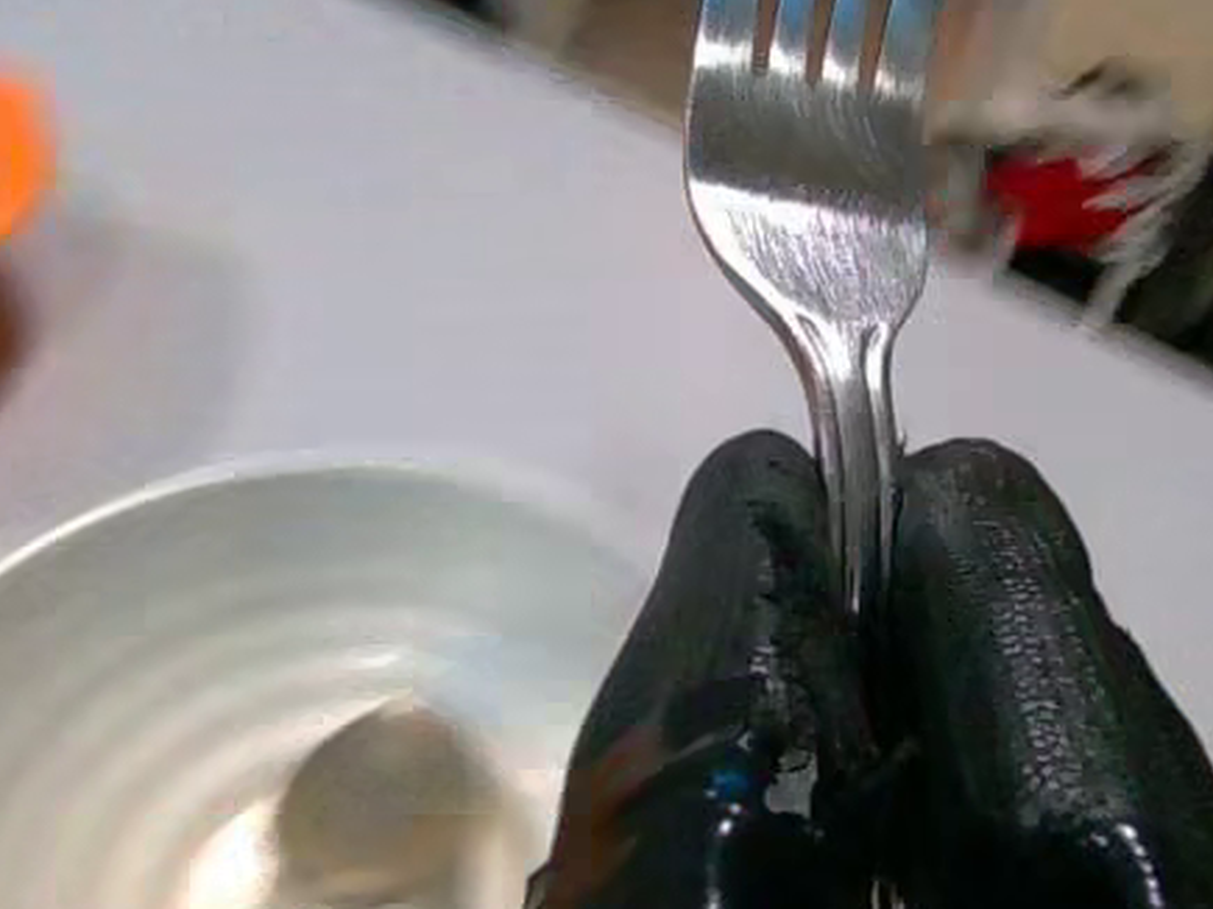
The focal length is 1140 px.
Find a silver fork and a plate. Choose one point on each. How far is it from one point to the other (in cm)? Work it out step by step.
Silver fork: pixel (804, 168), depth ≈ 11.6 cm
Plate: pixel (96, 726), depth ≈ 22.5 cm
Offset in the image plane ≈ 16.3 cm
Depth offset = 22.5 - 11.6 = 10.9 cm
Straight-line distance = √(offset in the image plane² + depth offset²) = √(16.3² + 10.9²) = 19.6 cm
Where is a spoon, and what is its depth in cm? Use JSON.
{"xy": [369, 823], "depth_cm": 23.3}
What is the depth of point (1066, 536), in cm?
8.0
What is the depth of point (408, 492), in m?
0.261
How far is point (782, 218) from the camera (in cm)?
11.3
